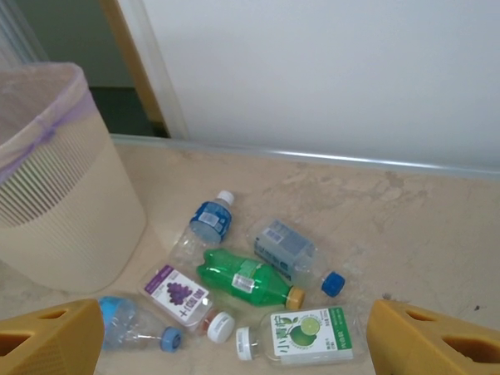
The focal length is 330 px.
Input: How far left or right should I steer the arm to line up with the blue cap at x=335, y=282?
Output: Right 136mm
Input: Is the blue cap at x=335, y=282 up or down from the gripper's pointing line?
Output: Down
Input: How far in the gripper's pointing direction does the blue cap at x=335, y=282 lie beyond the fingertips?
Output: 279mm
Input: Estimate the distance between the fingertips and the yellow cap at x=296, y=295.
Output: 366mm
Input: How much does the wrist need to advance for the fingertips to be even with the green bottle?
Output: 282mm
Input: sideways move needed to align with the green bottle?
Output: Right 23mm
